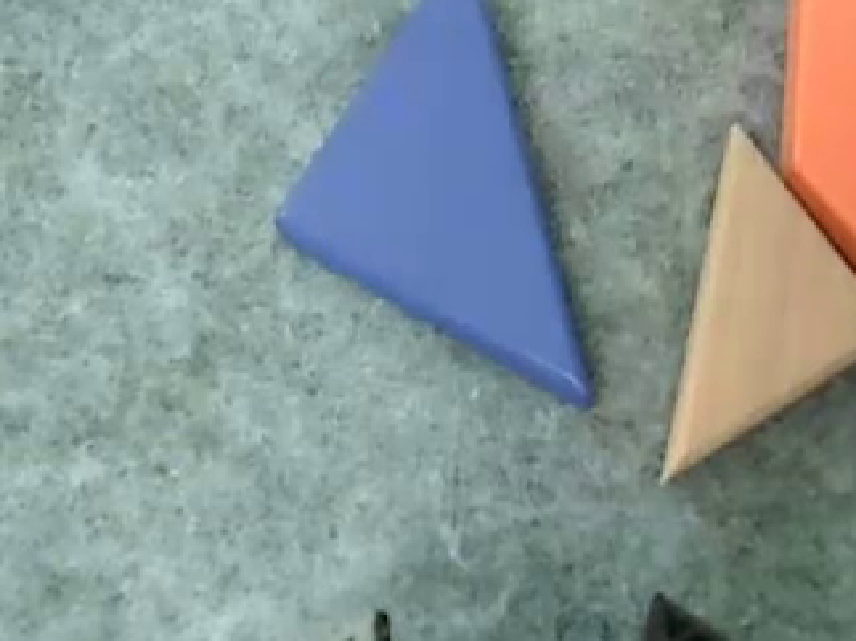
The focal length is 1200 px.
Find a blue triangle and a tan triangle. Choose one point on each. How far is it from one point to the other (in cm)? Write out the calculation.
Blue triangle: at (414, 202), depth: about 15.3 cm
Tan triangle: at (785, 313), depth: about 15.1 cm
Difference across the image: about 4.9 cm
Depth difference = 15.3 - 15.1 = 0.2 cm
Straight-line distance = sqrt(difference across the image^2 + depth difference^2) = sqrt(4.9^2 + 0.2^2) = 4.9 cm
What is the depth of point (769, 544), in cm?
15.6
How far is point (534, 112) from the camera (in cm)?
16.5
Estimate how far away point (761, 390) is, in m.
0.150
